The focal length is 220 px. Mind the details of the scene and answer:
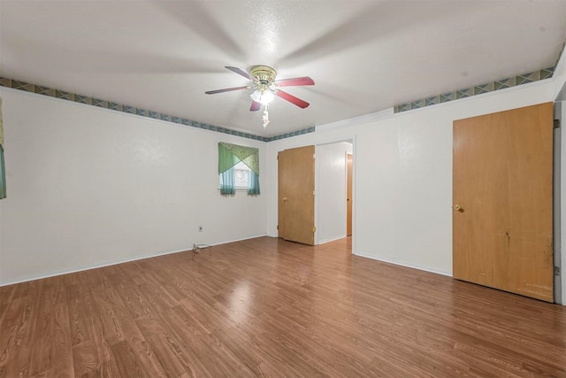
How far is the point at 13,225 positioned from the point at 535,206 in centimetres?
589

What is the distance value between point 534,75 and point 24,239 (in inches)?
244

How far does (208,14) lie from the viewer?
160 centimetres

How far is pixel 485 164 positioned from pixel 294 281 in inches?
105

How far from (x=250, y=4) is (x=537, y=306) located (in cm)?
368

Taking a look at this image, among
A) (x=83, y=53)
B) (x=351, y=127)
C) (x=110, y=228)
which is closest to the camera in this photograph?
(x=83, y=53)

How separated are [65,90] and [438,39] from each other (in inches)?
171

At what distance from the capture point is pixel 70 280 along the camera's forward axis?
2785mm

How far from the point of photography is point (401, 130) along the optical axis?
338 centimetres

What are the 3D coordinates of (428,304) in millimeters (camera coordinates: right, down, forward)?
(1449, 1154, 2207)

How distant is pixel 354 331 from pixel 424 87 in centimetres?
286

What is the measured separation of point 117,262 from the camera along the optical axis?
339 cm

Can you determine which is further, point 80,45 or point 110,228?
point 110,228

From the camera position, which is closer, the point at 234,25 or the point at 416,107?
the point at 234,25

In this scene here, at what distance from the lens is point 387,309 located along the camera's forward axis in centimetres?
212

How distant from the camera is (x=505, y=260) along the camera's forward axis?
8.11 feet

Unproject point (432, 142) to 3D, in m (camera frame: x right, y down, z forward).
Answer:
(2.07, -0.65, 3.08)

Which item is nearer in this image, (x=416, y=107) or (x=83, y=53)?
(x=83, y=53)

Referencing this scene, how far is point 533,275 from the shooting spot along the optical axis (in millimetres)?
2309

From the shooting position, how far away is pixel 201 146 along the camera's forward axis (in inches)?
171

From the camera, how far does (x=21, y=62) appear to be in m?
2.25

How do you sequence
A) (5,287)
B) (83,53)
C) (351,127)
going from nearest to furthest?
(83,53) < (5,287) < (351,127)

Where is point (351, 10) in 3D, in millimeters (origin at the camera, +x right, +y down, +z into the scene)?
(481, -1254, 1556)
